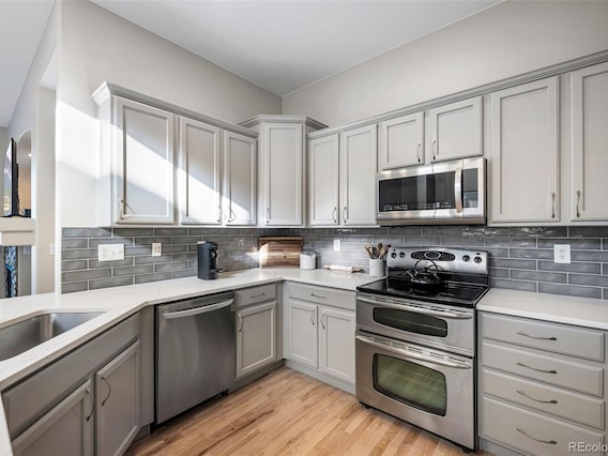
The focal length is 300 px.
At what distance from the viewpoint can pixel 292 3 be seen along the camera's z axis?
7.45 feet

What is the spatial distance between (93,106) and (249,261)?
6.49 feet

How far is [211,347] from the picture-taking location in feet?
7.24

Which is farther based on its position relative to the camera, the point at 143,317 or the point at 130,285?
the point at 130,285

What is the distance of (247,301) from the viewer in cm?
250

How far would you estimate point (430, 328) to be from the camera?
1.98 m

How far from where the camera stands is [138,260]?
95.4 inches

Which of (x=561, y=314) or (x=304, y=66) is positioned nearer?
(x=561, y=314)

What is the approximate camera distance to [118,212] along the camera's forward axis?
205cm

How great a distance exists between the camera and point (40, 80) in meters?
2.60

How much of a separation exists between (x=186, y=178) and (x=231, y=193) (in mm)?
472

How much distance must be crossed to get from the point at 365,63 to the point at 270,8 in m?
1.19

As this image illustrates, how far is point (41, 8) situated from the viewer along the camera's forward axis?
2.23m

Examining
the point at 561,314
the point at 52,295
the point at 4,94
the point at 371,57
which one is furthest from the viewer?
the point at 4,94

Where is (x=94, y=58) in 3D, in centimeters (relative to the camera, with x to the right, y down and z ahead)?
(-155, -126, 221)

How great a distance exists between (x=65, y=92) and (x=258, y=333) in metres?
2.29

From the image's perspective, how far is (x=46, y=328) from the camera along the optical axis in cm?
168

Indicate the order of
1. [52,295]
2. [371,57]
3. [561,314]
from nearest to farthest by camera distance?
[561,314] → [52,295] → [371,57]

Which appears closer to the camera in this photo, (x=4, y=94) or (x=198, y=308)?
(x=198, y=308)

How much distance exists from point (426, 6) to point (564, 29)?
934 mm

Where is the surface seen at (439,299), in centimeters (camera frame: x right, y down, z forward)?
(85, 45, 194)

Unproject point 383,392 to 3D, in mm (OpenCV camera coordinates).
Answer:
(561, 1162, 2164)

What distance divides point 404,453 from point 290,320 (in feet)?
4.19
